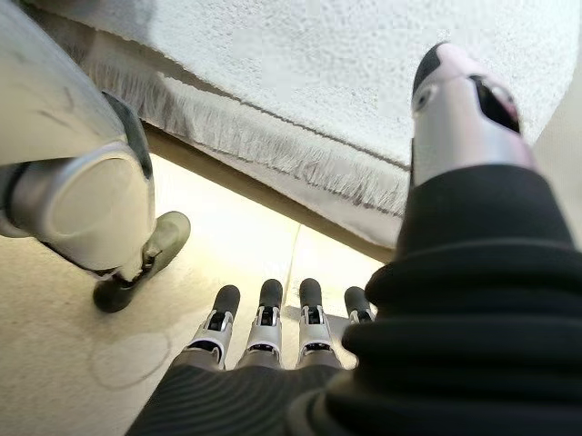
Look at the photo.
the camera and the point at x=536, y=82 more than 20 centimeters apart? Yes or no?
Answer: yes
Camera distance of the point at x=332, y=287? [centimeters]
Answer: 52.2 centimeters
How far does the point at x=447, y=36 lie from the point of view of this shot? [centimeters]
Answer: 29.9 centimeters
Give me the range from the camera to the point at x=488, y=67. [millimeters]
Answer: 310 millimeters
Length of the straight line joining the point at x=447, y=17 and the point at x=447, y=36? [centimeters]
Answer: 1.8 centimeters
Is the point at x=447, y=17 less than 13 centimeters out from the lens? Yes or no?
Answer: no
